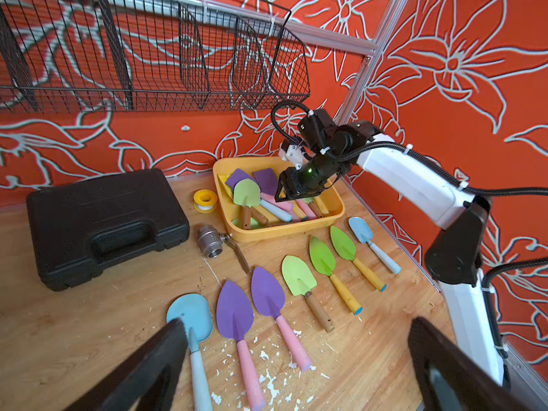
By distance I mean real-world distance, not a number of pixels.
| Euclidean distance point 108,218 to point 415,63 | 34.0 inches. |
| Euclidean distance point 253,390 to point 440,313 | 20.9 inches. |
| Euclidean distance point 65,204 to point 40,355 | 9.3 inches. |
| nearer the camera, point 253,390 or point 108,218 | Point 253,390. |
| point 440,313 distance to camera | 23.5 inches. |
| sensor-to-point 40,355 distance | 15.4 inches. |
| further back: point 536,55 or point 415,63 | Point 415,63. |
